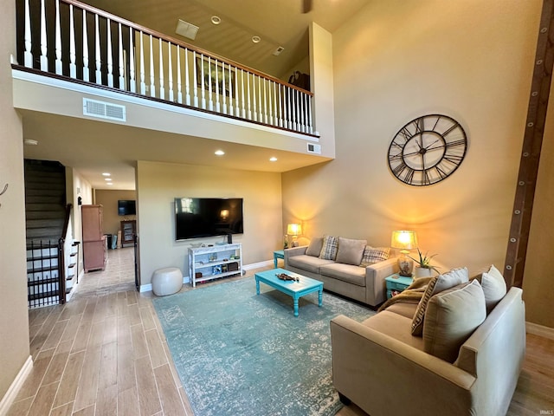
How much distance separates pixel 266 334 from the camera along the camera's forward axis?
253 cm

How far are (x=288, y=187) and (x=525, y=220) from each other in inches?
164

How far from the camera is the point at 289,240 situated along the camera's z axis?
224 inches

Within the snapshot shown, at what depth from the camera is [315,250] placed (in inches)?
179

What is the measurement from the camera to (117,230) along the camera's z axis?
357 inches

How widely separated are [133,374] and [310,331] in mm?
1771

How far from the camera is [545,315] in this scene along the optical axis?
2430mm

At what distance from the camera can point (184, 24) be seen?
422 centimetres

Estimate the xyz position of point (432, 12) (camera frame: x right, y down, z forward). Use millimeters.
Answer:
(2204, -2769, 3162)

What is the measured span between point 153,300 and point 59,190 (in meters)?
2.96

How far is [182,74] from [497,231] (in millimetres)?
5509

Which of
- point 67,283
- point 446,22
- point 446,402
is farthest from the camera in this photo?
point 67,283

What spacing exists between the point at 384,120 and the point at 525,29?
1.66 metres

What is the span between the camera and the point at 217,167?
4.98 m

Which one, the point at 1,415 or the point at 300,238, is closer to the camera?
the point at 1,415

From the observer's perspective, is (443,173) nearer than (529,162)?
No

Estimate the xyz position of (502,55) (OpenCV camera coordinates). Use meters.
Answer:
(2.64, -1.79, 2.61)

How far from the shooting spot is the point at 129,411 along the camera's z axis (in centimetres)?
162

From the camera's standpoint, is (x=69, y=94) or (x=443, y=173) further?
(x=443, y=173)

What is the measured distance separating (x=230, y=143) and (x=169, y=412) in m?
2.91

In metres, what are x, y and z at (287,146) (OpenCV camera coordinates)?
(0.18, -1.04, 3.78)

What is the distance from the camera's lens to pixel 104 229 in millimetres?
8766

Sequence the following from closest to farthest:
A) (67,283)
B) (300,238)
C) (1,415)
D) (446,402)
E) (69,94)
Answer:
1. (446,402)
2. (1,415)
3. (69,94)
4. (67,283)
5. (300,238)
